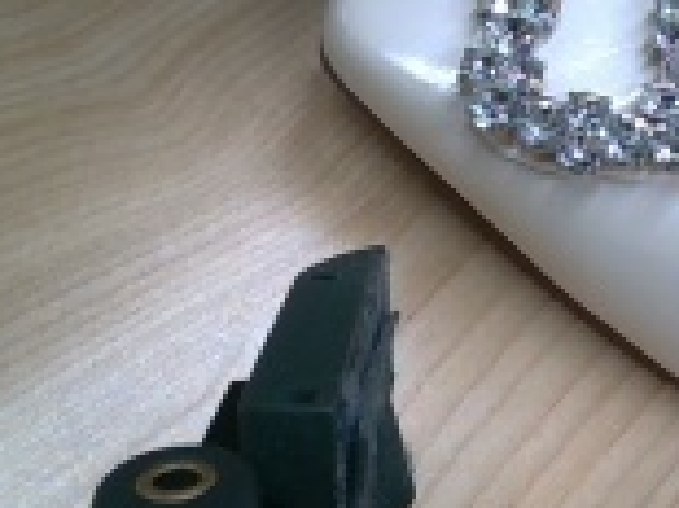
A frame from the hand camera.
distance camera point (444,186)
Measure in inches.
7.2 in
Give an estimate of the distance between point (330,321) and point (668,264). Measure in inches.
3.2 in
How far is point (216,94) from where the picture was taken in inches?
7.1 in
